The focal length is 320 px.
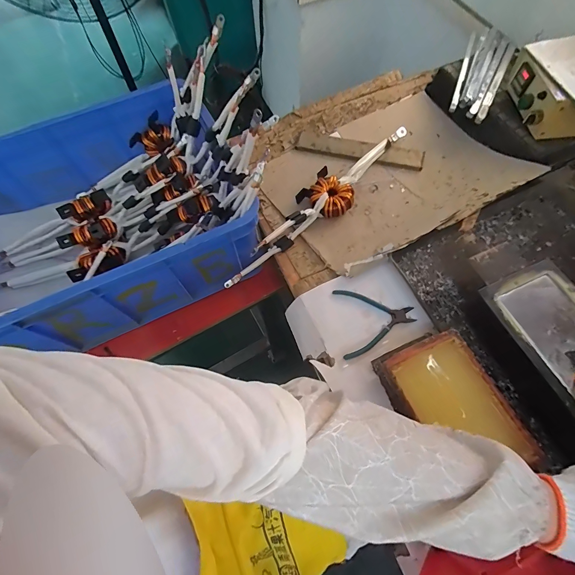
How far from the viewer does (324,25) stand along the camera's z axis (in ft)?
3.908

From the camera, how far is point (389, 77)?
86.6 cm

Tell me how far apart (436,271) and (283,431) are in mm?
500

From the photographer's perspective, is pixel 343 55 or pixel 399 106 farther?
pixel 343 55

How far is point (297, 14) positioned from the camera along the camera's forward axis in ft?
3.745

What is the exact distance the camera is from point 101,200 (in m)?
0.718

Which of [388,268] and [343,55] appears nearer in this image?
[388,268]

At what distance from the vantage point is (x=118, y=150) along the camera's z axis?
77.5cm

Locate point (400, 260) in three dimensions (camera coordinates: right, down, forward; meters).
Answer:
(0.220, -0.052, 0.620)

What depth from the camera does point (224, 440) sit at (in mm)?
207

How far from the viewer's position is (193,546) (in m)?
0.267

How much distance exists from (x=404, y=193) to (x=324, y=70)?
0.951m

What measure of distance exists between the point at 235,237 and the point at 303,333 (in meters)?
0.211

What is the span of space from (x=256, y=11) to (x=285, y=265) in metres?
1.442

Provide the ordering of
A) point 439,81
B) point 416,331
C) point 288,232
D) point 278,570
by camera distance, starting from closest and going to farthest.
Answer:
point 278,570, point 416,331, point 288,232, point 439,81

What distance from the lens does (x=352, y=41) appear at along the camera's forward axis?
1.267 meters

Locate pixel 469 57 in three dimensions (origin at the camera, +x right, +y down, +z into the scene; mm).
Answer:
(462, -584, 810)

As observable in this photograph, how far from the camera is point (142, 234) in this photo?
2.300 ft

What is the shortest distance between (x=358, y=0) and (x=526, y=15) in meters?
0.577

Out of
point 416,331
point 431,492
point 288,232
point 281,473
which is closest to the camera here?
point 281,473

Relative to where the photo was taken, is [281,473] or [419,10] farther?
[419,10]

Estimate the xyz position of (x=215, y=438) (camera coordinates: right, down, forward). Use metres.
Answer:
(-0.046, 0.097, 0.204)

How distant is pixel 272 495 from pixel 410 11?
1595 mm
